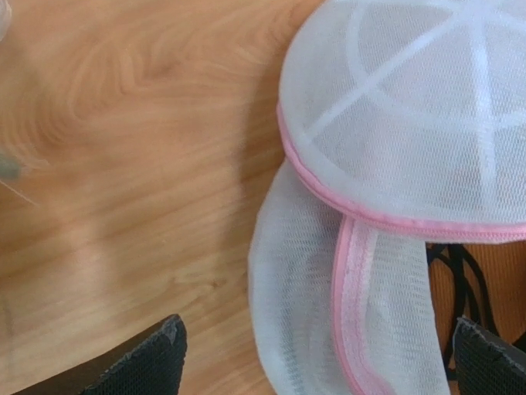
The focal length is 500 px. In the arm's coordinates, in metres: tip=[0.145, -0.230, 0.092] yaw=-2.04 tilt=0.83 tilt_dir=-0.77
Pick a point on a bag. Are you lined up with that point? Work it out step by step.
Bag: at (515, 110)
Going straight down, the gripper lands at: (283, 305)
Gap right in the picture ≈ 0.062 m
Gap up in the picture ≈ 0.067 m
Picture right, in the arm's axes = (cos(yaw), sin(yaw)) = (cos(-2.04), sin(-2.04)) = (-0.452, -0.892)
Picture up, in the arm's axes = (-sin(yaw), cos(yaw)) = (0.892, -0.452)
Move = gap right * picture right + gap up * picture up = 0.062 * (-0.452, -0.892) + 0.067 * (0.892, -0.452) = (0.032, -0.086) m
New position = tip + move = (0.145, -0.230) + (0.032, -0.086) = (0.177, -0.316) m
Distance to move = sqrt(0.032^2 + (-0.086)^2) = 0.092 m
Lined up (within 0.02 m)? 0.092 >= 0.02, so no
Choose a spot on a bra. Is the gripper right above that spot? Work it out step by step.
Bra: at (504, 286)
Going straight down, the gripper lands at: (283, 305)
Gap right in the picture ≈ 0.120 m
Gap up in the picture ≈ -0.001 m
Picture right, in the arm's axes = (cos(yaw), sin(yaw)) = (cos(-2.04), sin(-2.04)) = (-0.452, -0.892)
Picture up, in the arm's axes = (-sin(yaw), cos(yaw)) = (0.892, -0.452)
Move = gap right * picture right + gap up * picture up = 0.120 * (-0.452, -0.892) + (-0.001) * (0.892, -0.452) = (-0.055, -0.107) m
New position = tip + move = (0.145, -0.230) + (-0.055, -0.107) = (0.090, -0.337) m
Distance to move = sqrt((-0.055)^2 + (-0.107)^2) = 0.120 m
Lined up (within 0.02 m)? 0.120 >= 0.02, so no
